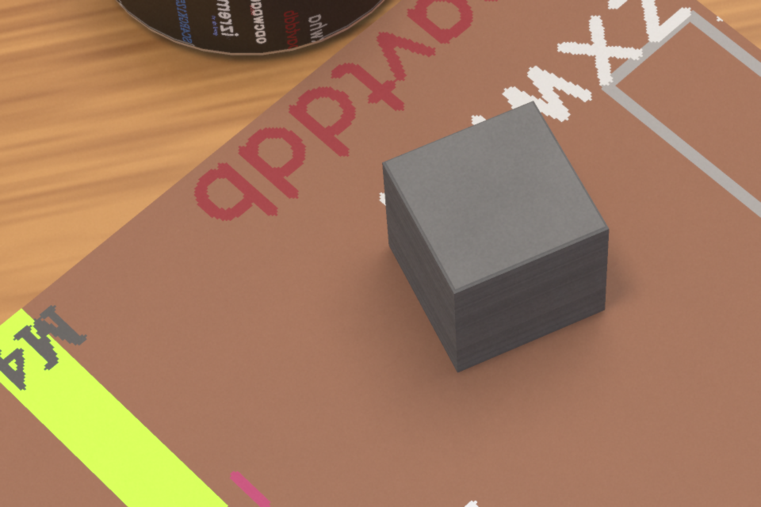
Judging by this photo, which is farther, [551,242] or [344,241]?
[344,241]

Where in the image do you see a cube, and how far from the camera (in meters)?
(496, 235), 0.620 meters

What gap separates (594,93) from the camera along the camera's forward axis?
683 mm

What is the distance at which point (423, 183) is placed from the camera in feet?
2.059

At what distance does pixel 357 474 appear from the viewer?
634 mm

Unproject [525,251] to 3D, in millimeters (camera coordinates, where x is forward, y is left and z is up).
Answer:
(617, -32, 0)

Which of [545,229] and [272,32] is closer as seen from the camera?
[545,229]

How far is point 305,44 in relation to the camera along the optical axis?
2.260 ft

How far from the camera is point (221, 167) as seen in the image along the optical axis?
26.66 inches

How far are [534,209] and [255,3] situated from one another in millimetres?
94

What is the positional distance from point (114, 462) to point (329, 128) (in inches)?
3.98

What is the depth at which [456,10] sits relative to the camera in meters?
0.698

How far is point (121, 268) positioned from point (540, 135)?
0.349 feet

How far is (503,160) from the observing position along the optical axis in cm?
63.0

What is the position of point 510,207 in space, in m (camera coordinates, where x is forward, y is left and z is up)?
(0.623, -0.029, 0.010)

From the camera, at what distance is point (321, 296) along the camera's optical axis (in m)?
0.658

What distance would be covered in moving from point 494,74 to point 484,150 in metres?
0.060
